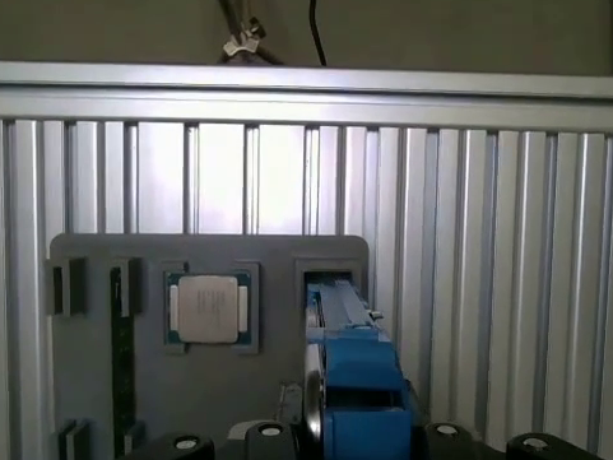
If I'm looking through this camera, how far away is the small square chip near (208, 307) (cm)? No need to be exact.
31 centimetres
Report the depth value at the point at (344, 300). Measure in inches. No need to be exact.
8 inches
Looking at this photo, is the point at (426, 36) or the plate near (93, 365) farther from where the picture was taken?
the point at (426, 36)
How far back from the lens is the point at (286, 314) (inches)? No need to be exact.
13 inches
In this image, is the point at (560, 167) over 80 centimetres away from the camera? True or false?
false
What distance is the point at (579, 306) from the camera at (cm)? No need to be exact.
34 centimetres
